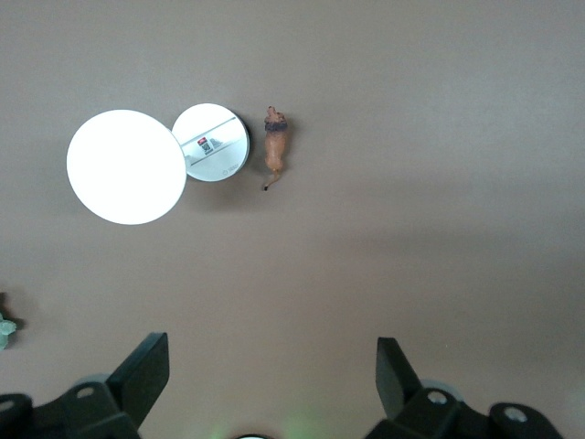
How do I reposition the tool tip sideways and up or down so it's aimed at the white round disc located at (x=126, y=169)?
[A] 16.5 cm left, 10.0 cm up
[B] 16.5 cm right, 10.0 cm up
[C] 16.5 cm right, 10.0 cm down
[D] 16.5 cm left, 10.0 cm down
A
Along the line the hand is pointing, how far ahead of the fingertips does the white round disc located at (x=126, y=169) lie?
[A] 31.3 cm
[B] 69.1 cm
[C] 46.5 cm
[D] 21.1 cm
D
